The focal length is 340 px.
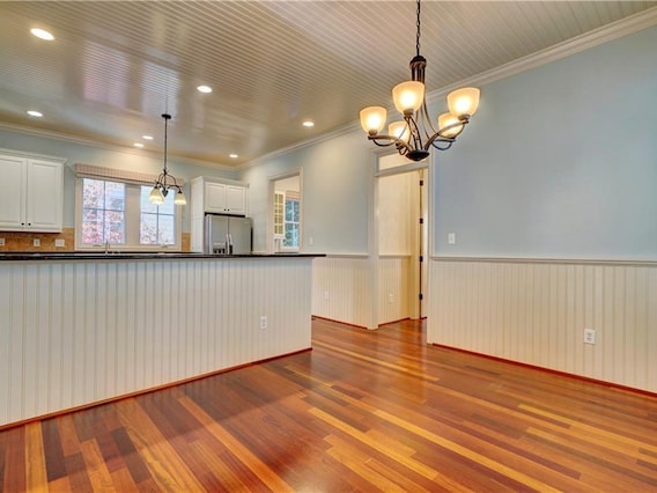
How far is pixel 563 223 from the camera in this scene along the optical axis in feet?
9.86

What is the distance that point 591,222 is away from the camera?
2.87m

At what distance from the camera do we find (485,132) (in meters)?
3.46

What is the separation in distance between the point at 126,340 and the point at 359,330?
111 inches

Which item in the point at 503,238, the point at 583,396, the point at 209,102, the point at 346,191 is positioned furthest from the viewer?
the point at 346,191

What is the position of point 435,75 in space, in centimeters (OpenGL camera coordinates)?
(106, 170, -345)

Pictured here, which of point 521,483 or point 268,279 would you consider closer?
point 521,483

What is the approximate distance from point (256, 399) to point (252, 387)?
23 cm

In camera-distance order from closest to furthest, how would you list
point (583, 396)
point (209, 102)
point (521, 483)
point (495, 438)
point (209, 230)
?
1. point (521, 483)
2. point (495, 438)
3. point (583, 396)
4. point (209, 102)
5. point (209, 230)

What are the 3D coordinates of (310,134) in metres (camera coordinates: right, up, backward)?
(-0.28, 1.70, -5.19)

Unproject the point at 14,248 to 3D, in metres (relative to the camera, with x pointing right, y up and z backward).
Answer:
(-4.43, -0.02, -4.65)

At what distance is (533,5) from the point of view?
97.3 inches

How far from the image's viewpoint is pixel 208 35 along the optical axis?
271 cm

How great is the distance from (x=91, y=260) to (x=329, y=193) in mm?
3370

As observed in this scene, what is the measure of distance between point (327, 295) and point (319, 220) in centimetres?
115

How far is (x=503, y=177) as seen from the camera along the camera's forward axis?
3.34 metres

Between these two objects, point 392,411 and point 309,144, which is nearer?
point 392,411

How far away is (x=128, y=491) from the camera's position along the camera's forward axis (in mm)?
1479

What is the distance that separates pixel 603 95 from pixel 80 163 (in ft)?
21.4

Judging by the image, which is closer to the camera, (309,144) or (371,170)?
(371,170)

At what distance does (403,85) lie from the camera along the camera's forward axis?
6.52 feet

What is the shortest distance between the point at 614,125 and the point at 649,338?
163 cm

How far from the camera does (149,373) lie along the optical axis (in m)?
2.53
